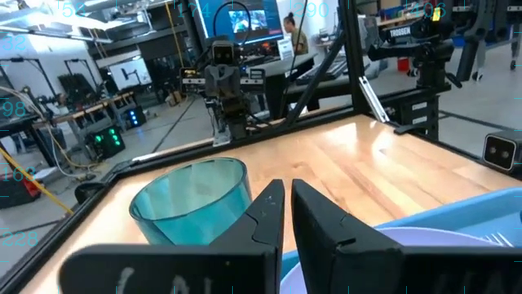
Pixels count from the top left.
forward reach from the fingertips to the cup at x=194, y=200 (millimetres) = 109
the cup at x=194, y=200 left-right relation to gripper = left
